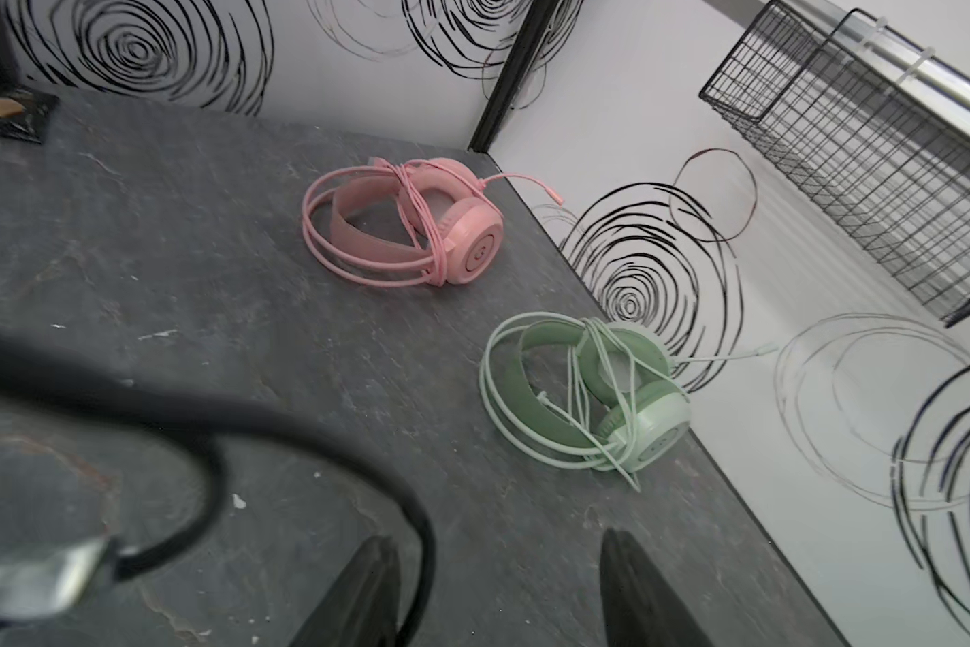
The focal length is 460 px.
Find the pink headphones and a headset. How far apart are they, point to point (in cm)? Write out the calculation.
Pink headphones: at (465, 238), depth ~ 51.0 cm
Headset: at (619, 359), depth ~ 50.5 cm
Gap across the image ~ 21.2 cm
Depth gap = 51.0 - 50.5 = 0.5 cm
Straight-line distance = sqrt(gap across the image**2 + depth gap**2) = sqrt(21.2**2 + 0.5**2) = 21.2 cm
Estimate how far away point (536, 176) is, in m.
0.85
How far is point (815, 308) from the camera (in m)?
0.54
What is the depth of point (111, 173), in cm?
44.2
